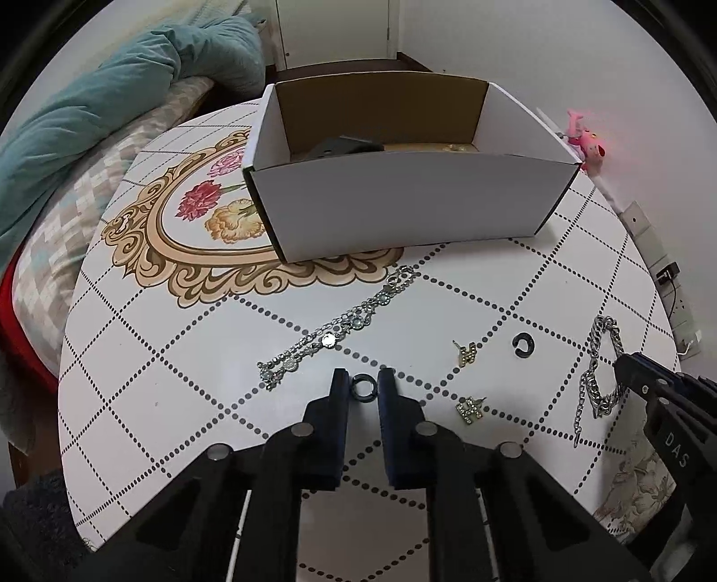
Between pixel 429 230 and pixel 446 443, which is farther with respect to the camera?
pixel 429 230

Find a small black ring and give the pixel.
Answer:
(363,387)

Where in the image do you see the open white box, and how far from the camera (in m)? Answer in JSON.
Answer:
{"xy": [403, 211], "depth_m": 0.134}

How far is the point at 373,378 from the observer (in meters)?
0.13

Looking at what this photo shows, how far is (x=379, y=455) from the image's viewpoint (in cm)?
11.5

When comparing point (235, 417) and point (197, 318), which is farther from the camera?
point (197, 318)

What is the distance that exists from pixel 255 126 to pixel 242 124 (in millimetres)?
194

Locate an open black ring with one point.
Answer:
[523,346]

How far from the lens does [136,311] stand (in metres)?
0.15

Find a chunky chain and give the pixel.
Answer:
(598, 374)

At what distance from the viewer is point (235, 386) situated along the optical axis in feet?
0.42

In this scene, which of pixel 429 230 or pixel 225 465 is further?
pixel 429 230

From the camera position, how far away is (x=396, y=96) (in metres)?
0.17

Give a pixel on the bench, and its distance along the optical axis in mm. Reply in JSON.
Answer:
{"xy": [188, 430], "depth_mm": 116}

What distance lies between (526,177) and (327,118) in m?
0.15

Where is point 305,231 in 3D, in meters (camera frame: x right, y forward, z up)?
(-0.029, 0.136, 0.038)

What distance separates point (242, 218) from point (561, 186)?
21.3 cm

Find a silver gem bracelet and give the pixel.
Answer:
(334, 334)

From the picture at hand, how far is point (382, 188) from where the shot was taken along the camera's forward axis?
117 mm

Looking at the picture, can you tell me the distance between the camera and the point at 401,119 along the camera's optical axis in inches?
7.42

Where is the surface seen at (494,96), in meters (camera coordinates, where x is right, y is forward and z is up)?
(0.108, 0.155, 0.169)

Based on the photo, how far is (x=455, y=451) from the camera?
0.07 m

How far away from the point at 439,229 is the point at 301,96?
142mm
